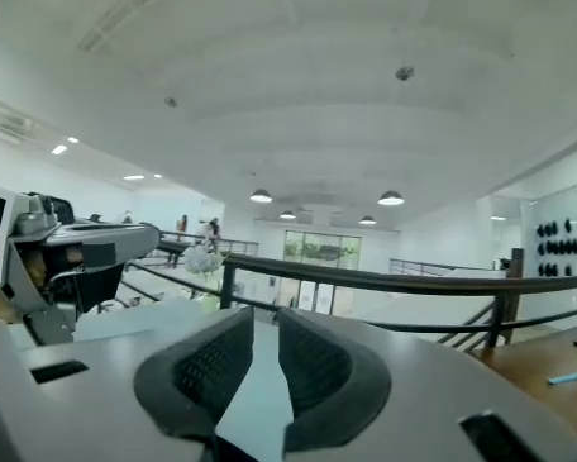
what depth is the spot at (332, 99) at
Report lengths in m. Tell me briefly.
Answer: 2.71 m or so.
Quick one: depth of the spot at (301, 136) (m)? Tell me briefly.
Answer: Roughly 3.82 m.
Report the depth value at the spot at (304, 148). Report lengths in m. Tell me briefly.
Answer: Estimated at 4.27 m.
Distance from the spot at (332, 99) to the spot at (328, 258) (m)? Tell me briefly.
Answer: Estimated: 5.87 m.
Find the distance between the spot at (358, 251) and the camera. Report lengths in m. Tell me briefly.
Answer: Around 7.34 m.
how far away is the spot at (153, 57) from the camera in this shot
Report lengths in m. Tell me briefly.
Answer: 1.71 m or so.
